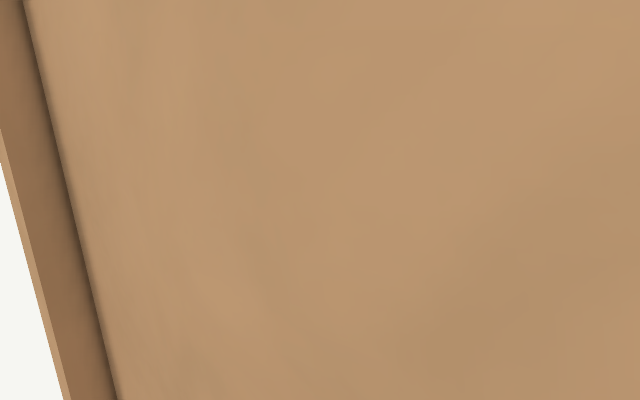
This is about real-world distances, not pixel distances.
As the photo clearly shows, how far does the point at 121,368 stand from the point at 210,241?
0.459 meters

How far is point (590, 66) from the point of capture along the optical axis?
0.173 metres

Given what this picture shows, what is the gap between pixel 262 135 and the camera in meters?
0.328

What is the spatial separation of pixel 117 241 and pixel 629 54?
0.610 meters

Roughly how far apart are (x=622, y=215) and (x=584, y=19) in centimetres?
8.2

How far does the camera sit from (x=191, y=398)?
54.2 cm

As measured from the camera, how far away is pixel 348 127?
26.7 cm

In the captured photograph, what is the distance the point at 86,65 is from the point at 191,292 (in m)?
0.321

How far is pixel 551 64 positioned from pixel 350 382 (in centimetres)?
25.2

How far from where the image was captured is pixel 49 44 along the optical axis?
617 millimetres

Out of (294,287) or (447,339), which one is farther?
(294,287)

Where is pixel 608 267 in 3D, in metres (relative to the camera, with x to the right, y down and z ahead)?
(0.126, 0.029, 0.185)

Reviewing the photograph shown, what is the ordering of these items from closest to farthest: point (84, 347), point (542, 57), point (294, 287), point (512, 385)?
point (542, 57) < point (512, 385) < point (294, 287) < point (84, 347)

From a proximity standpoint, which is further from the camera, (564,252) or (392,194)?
(392,194)

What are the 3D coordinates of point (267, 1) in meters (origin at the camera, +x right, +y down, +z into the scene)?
(-0.036, -0.137, 0.292)

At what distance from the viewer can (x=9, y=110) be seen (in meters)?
0.653

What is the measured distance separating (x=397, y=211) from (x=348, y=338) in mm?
113

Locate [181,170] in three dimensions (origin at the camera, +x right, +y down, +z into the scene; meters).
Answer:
(-0.140, -0.030, 0.429)

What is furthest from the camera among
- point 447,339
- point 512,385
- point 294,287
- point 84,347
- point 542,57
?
point 84,347

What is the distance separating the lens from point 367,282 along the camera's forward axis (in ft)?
0.937

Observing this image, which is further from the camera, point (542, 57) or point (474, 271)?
point (474, 271)

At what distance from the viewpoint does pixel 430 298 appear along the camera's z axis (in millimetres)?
253

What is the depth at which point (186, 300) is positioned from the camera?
48.8cm
